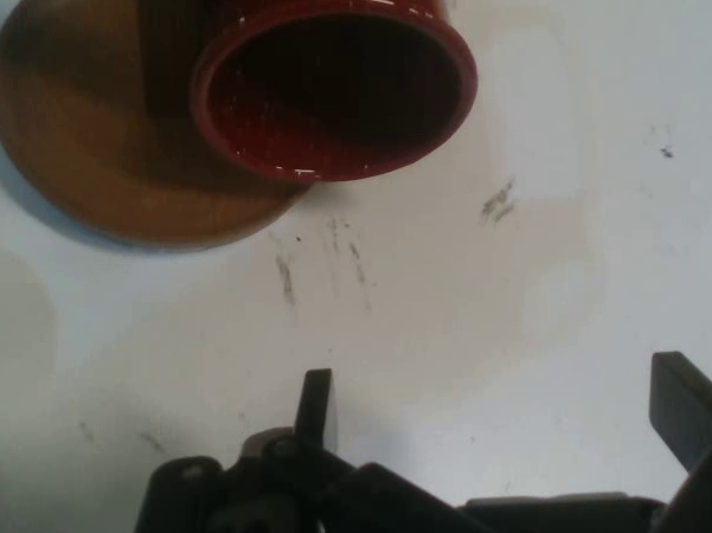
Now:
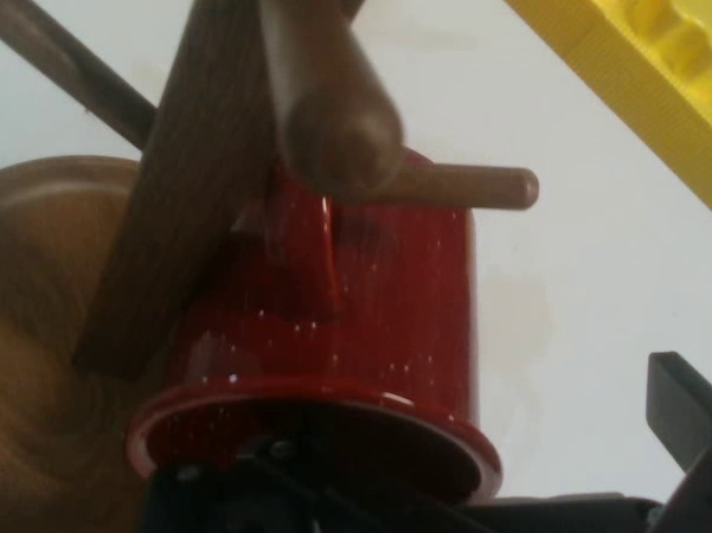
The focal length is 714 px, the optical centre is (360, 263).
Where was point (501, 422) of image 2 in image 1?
[522, 89]
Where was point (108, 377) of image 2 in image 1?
[182, 118]
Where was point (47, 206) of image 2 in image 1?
[88, 0]
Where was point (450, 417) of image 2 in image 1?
[426, 13]
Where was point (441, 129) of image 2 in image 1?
out of view
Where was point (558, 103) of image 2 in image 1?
out of view
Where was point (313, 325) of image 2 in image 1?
out of view
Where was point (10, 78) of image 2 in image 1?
out of view
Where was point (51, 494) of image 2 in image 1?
[169, 205]
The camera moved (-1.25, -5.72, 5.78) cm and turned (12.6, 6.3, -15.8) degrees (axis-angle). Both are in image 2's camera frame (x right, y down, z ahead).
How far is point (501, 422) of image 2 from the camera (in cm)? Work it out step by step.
In image 1: (522, 89)
Lens distortion: small
Without the rotation = (522, 89) rotated by (-12.6, -6.3, 15.8) degrees = (457, 287)
Parallax in y = 287 - 422 = -135 px
Pixels from centre = 287 - 263 = 24 px
Depth = (focal length × move down - pixels from centre × move ahead) / parallax = (714 × (-5.72) - 24 × 5.78) / (-135) = (-4084.08 - 138.72) / (-135) = -4222.8 / (-135) = 31.3 cm
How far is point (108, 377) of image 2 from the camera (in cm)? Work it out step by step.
In image 1: (182, 118)
Lens distortion: small
Without the rotation = (182, 118) rotated by (-12.6, -6.3, 15.8) degrees = (128, 219)
Parallax in y = 219 - 377 = -158 px
Pixels from centre = 219 - 263 = -44 px
Depth = (focal length × move down - pixels from centre × move ahead) / parallax = (714 × (-5.72) - (-44) × 5.78) / (-158) = (-4084.08 - (-254.32)) / (-158) = -3829.76 / (-158) = 24.2 cm
